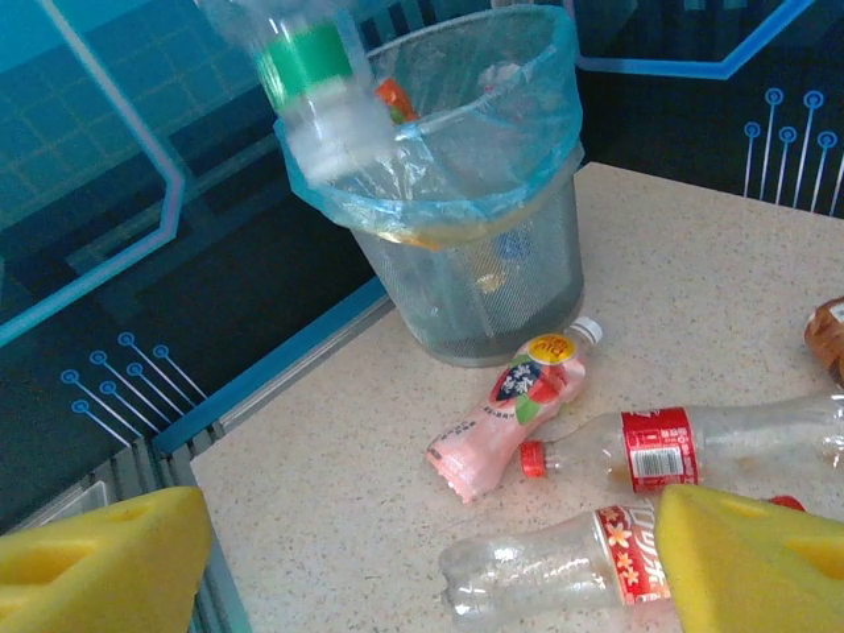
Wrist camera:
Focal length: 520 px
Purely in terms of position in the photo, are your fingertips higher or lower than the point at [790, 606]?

Higher

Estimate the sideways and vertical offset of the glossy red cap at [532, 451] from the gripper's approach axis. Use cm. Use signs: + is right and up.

8.6, -20.9

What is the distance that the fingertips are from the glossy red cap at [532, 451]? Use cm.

34.6

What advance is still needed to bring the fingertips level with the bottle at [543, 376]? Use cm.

31.4

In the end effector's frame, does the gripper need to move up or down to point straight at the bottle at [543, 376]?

down

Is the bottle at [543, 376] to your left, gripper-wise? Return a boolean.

False

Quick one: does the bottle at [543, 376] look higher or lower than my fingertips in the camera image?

Higher

